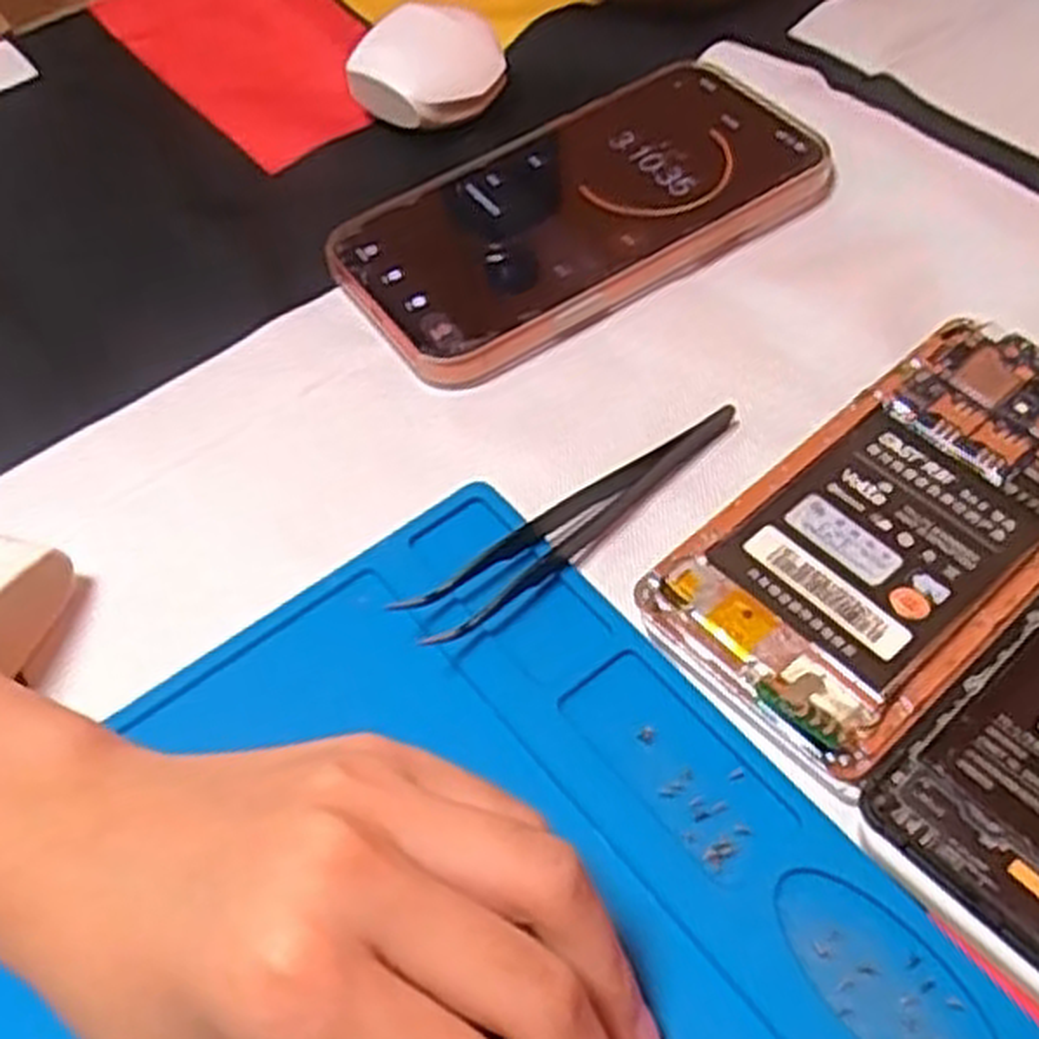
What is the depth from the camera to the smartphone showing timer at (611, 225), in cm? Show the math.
Edges: (371, 324), (790, 113)
Actual size parallel to the image plane ≈ 15.9 cm
Size in the image = √((790 − 371)² + (324 − 113)²) = 469 px
Focal length ≈ 1080 px
Depth = focal length × actual size ÷ size in the image = 1080 × 15.9 ÷ 469 = 36.6 cm
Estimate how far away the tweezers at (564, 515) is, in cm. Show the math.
Edges: (397, 611), (731, 406)
Actual size parallel to the image plane ≈ 10.7 cm
Size in the image = √((731 − 397)² + (611 − 406)²) = 392 px
Depth = focal length × actual size ÷ size in the image = 1080 × 10.7 ÷ 392 = 29.5 cm
